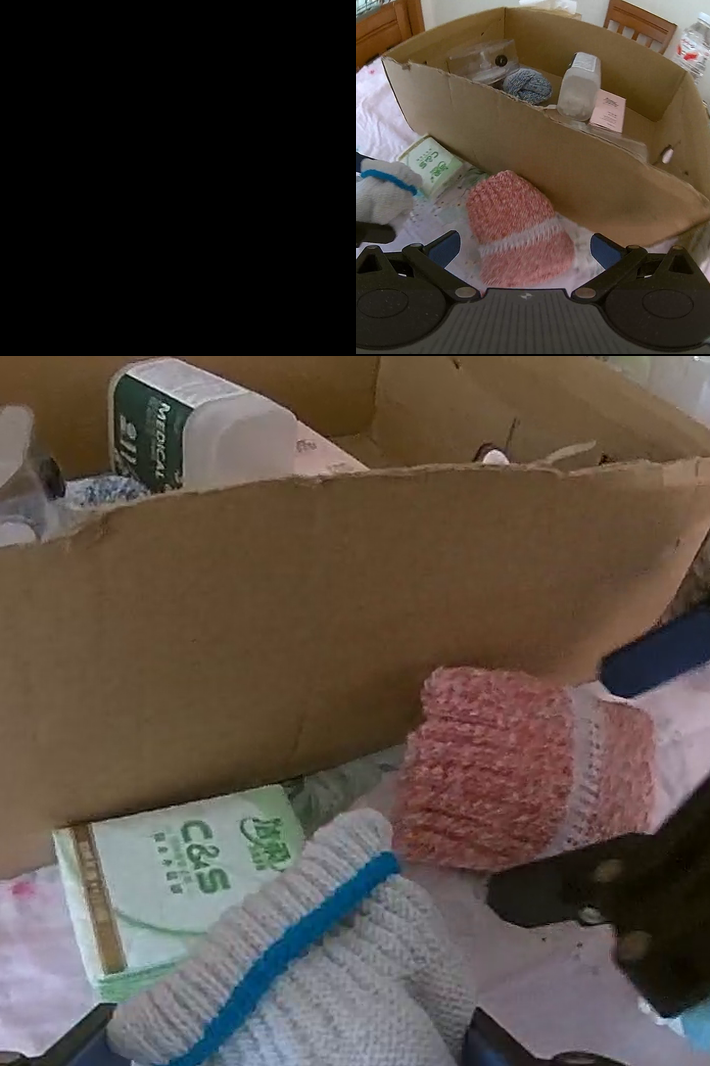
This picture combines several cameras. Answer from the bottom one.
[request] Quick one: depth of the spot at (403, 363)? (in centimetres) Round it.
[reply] 38 centimetres
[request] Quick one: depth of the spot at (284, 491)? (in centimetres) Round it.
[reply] 15 centimetres
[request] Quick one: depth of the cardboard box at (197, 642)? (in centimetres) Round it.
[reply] 17 centimetres
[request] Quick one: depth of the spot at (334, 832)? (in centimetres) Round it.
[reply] 15 centimetres
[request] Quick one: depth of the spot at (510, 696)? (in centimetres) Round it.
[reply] 22 centimetres
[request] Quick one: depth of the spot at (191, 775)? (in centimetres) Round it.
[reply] 20 centimetres
